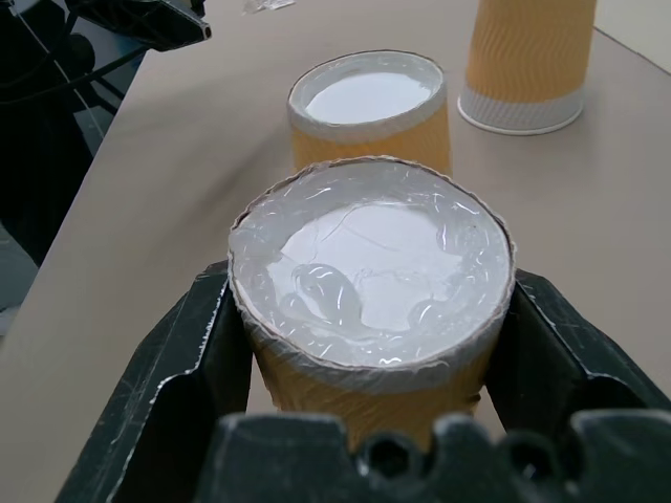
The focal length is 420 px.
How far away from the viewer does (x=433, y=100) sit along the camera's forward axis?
136mm

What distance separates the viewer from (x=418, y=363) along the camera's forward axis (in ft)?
0.21

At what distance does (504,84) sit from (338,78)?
12.4 centimetres

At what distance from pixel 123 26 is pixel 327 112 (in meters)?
0.10

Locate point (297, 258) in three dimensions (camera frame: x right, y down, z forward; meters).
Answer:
(-0.006, 0.001, 0.083)

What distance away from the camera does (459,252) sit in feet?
0.26

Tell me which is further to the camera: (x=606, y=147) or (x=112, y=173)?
(x=112, y=173)

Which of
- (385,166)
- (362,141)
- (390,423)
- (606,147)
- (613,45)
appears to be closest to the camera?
(390,423)

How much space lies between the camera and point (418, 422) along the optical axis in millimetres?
72

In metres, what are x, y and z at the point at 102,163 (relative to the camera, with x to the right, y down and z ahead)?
(-0.177, -0.068, 0.320)

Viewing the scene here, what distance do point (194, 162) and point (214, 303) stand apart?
0.24 meters

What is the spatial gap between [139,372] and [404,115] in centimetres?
10.7

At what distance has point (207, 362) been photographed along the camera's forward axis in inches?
2.44

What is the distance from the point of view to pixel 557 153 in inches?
9.18

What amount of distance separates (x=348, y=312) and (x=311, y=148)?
8.8 centimetres

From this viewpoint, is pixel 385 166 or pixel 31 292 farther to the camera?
pixel 31 292

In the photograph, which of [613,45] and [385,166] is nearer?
[385,166]

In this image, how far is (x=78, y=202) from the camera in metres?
0.29

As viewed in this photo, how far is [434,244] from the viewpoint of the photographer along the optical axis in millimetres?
82

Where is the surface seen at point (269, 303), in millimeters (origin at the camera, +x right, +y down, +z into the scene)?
(-10, 9, 74)

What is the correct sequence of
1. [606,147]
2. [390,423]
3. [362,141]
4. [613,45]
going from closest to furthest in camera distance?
[390,423], [362,141], [606,147], [613,45]

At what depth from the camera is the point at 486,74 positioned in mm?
233
